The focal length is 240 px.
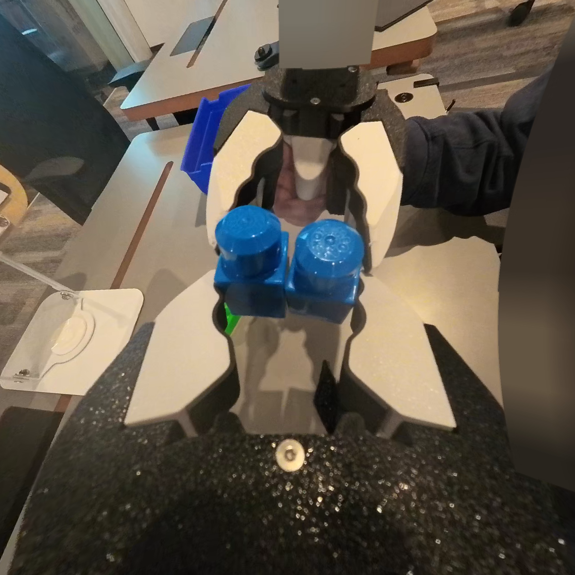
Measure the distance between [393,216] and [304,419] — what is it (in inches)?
9.51

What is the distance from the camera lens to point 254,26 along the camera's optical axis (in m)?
0.702

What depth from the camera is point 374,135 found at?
0.136m

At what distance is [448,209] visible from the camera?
0.340 meters

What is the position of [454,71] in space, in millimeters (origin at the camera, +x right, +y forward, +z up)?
(1130, 1630, 1462)

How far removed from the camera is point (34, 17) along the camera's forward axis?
248.4 centimetres

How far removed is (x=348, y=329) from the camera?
307 mm

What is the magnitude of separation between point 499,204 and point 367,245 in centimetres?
30.3

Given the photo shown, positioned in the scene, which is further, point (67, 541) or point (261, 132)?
point (261, 132)

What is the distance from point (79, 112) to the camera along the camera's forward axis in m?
0.947

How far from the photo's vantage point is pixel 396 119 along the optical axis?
5.56 inches

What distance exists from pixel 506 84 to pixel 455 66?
0.388 m

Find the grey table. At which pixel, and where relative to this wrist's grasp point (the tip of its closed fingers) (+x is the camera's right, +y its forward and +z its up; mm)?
(435, 280), offset (190, 167, 0)

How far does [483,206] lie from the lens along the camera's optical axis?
0.305 metres

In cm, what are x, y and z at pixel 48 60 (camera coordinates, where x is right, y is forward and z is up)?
(-87.4, 88.4, 83.2)

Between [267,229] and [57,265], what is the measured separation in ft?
7.105

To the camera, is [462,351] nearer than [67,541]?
No

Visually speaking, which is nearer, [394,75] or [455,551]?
[455,551]
